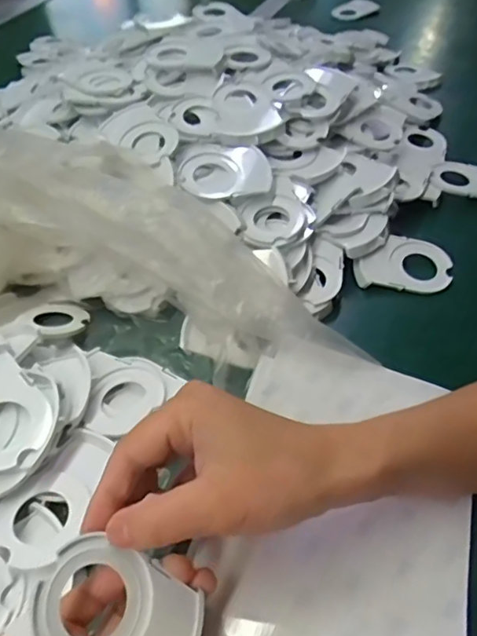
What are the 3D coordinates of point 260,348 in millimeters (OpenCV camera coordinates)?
(16, 21, 380)

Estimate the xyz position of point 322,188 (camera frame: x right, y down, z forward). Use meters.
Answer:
(0.073, -0.113, 0.455)

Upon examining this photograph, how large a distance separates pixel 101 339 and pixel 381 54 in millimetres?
606

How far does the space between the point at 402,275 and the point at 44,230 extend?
28.3 cm

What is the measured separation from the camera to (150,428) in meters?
0.254

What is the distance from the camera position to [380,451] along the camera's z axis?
25.8 cm

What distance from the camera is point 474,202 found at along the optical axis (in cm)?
50.4

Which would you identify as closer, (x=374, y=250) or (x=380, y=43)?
(x=374, y=250)

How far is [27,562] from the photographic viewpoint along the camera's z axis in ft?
0.946

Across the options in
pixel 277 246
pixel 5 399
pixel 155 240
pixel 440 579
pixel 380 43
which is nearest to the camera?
pixel 440 579

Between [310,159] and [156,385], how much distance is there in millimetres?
250

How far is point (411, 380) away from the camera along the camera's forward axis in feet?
1.191

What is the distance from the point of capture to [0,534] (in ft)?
0.976

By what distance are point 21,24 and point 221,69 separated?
2.109 m

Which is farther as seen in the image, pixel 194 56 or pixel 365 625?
pixel 194 56

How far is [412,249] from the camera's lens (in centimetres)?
45.7

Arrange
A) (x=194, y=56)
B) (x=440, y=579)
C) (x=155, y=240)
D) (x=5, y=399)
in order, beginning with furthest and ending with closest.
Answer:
(x=194, y=56) > (x=155, y=240) > (x=5, y=399) > (x=440, y=579)

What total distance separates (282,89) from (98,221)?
9.34 inches

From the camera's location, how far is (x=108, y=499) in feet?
0.825

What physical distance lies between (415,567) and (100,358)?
0.234 metres

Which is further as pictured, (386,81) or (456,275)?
(386,81)

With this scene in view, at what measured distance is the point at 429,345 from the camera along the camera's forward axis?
407 millimetres

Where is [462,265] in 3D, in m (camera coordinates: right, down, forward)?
(0.191, -0.045, 0.450)
